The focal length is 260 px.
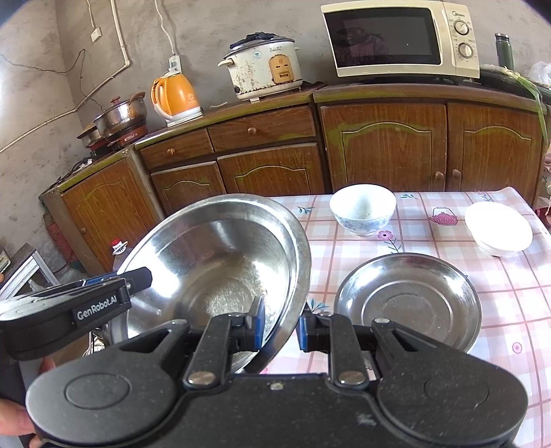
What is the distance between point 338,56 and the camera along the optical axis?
23.46 inches

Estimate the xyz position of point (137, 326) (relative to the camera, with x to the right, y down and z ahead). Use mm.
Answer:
(-99, 60, 157)

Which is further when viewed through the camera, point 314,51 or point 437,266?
point 314,51

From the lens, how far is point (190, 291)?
0.191 metres

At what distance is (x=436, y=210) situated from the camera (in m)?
0.489

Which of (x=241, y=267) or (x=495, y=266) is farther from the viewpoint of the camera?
(x=495, y=266)

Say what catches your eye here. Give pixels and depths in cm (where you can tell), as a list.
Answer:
- patterned bowl (362,208): 51.6 cm
- white bowl (498,230)
- large steel basin (221,262): 19.9 cm
- smaller steel plate (407,302): 33.4 cm

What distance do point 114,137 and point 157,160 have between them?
35.6 centimetres

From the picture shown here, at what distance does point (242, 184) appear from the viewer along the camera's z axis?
2.966 feet

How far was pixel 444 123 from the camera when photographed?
0.544 m

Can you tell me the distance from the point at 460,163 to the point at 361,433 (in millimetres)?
809

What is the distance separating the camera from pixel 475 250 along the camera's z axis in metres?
0.373

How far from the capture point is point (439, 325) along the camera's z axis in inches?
11.35

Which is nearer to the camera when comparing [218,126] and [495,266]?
[495,266]

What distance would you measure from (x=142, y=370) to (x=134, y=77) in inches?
70.93

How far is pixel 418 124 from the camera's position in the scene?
57.7 cm

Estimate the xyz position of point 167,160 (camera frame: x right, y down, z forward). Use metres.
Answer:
(-0.440, -0.331, 0.936)

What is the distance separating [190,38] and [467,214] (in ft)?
4.742
